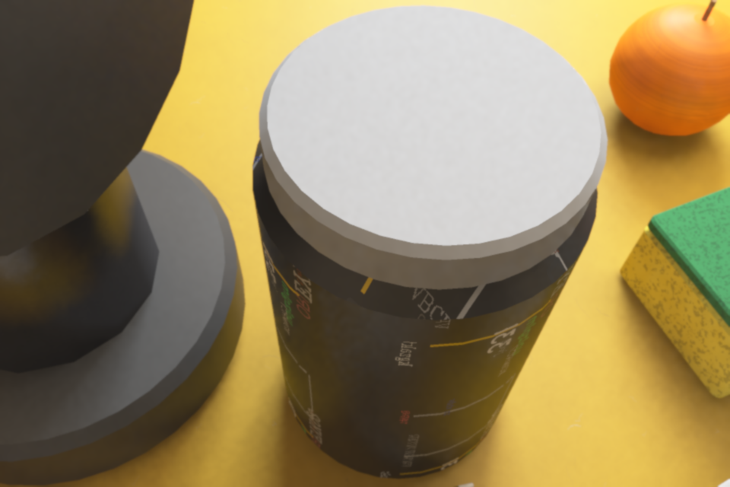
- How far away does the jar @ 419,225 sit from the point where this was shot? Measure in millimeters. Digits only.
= 134
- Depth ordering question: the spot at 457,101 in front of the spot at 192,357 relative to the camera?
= Yes.
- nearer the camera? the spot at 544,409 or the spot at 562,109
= spot at 562,109
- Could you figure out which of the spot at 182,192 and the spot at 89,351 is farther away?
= spot at 182,192
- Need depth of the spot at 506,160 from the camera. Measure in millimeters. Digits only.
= 145
